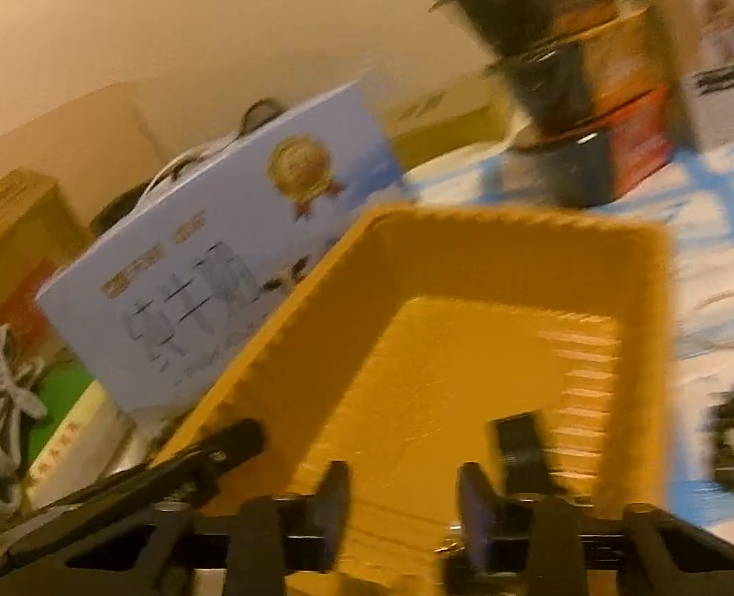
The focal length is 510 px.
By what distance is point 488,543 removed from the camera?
83 millimetres

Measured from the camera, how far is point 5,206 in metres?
0.724

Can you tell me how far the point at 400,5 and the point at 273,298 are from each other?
92.4cm

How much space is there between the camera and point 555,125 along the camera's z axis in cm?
46.4

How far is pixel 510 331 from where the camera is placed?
337 mm

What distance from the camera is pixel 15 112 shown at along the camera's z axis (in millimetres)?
1104

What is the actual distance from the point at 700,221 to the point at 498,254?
0.619 feet

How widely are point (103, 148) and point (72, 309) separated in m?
1.100

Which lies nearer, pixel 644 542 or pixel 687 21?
pixel 644 542

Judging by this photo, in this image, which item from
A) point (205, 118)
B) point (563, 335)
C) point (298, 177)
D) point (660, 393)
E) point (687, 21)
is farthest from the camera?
point (205, 118)

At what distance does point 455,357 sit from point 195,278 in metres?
0.182

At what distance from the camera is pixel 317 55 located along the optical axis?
1.123 m

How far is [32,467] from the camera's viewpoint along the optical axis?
1.132 feet

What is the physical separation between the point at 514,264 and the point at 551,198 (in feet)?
0.749

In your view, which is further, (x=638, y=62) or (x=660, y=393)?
(x=638, y=62)

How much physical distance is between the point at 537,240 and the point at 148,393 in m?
0.286

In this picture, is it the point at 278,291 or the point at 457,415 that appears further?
the point at 278,291

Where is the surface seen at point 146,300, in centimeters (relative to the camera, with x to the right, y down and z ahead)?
(-14.9, -0.1, 32.9)

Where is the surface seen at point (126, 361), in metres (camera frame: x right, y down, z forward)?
(-0.167, 0.041, 0.329)

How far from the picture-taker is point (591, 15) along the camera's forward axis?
41.1 centimetres

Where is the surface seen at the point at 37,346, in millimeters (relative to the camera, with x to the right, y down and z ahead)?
(-510, 61, 683)

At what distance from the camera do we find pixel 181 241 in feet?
1.091

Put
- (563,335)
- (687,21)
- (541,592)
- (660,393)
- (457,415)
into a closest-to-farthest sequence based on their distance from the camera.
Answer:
(541,592) → (660,393) → (457,415) → (563,335) → (687,21)
